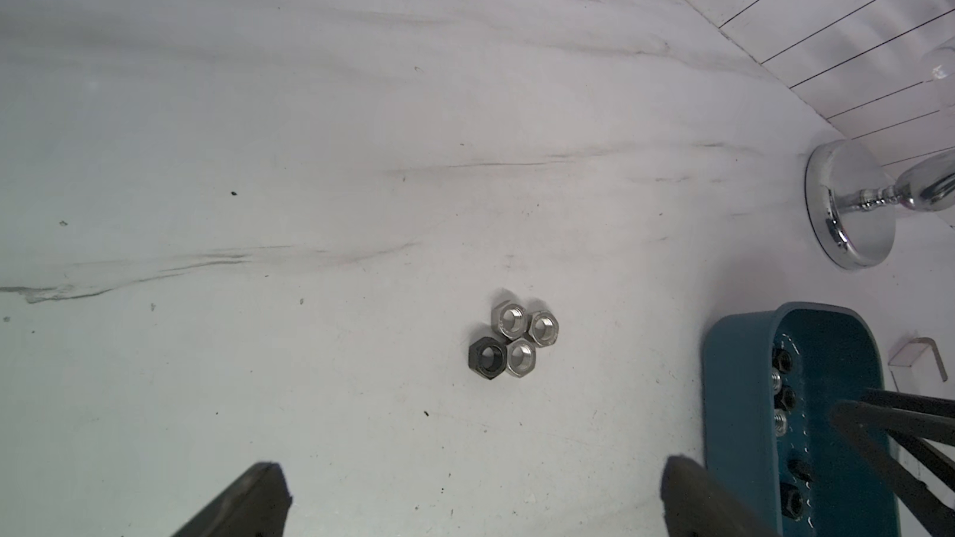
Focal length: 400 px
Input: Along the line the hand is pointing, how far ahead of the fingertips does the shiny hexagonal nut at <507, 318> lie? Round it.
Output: about 17cm
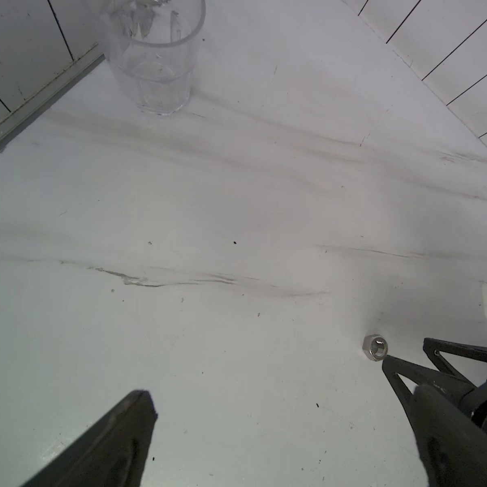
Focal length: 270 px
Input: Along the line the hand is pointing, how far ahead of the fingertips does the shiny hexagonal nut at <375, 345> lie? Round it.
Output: about 16cm
